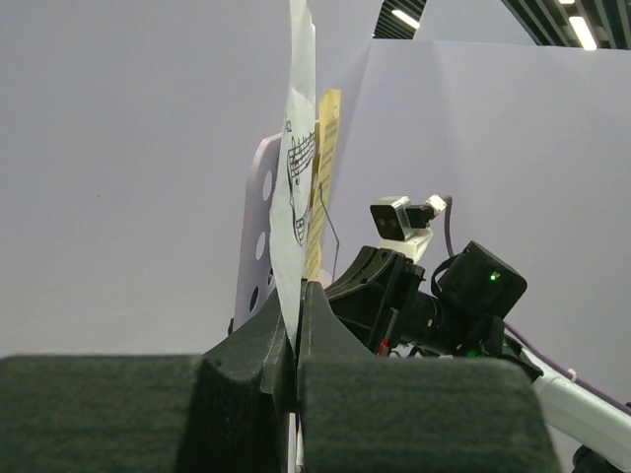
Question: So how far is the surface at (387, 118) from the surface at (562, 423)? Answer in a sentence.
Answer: The vector from the surface at (387, 118) to the surface at (562, 423) has a length of 75.7 centimeters.

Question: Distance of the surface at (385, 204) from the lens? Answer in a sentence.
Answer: The surface at (385, 204) appears at a camera distance of 38.9 centimeters.

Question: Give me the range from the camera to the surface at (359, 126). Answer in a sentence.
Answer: The surface at (359, 126) is at a depth of 103.3 centimeters.

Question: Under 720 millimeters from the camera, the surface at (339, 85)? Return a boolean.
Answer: false

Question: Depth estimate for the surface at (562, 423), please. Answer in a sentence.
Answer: The depth of the surface at (562, 423) is 41.3 centimeters.

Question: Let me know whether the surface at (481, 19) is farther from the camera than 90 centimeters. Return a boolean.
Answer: true

